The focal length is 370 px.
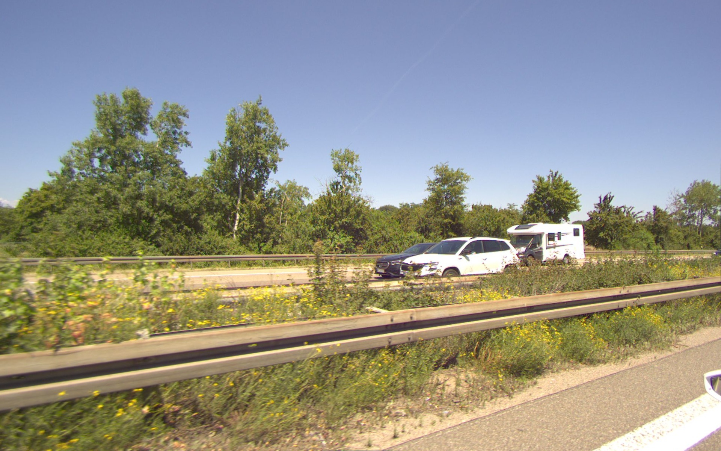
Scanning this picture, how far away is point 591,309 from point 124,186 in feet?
76.0

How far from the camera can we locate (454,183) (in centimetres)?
3376

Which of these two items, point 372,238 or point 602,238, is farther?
point 602,238

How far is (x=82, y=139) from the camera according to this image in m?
21.1

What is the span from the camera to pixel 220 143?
25404 mm

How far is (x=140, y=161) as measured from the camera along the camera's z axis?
22.9 m

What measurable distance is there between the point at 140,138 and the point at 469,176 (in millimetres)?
26004

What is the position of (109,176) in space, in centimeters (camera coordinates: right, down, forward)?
(-1624, -319, 2361)

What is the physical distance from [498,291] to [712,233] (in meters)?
87.1

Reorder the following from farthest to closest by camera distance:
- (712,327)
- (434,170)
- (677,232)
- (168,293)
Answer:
(677,232) > (434,170) > (712,327) > (168,293)

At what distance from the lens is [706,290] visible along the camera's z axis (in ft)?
24.3

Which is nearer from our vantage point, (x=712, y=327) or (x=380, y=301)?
(x=380, y=301)

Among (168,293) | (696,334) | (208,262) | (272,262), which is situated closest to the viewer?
(168,293)

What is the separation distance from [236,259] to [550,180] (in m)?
34.9

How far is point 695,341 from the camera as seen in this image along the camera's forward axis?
17.0 feet

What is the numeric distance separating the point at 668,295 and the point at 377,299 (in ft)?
18.1

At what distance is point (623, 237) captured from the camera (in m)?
50.2

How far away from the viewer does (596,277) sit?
5695mm

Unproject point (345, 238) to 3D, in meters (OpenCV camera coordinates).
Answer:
(-1.31, 0.73, 27.73)

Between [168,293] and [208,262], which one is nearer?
[168,293]

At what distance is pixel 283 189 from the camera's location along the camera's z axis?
1180 inches

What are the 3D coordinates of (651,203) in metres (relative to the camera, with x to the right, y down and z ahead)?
(42.87, -3.46, 55.04)

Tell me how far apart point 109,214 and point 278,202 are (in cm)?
1018
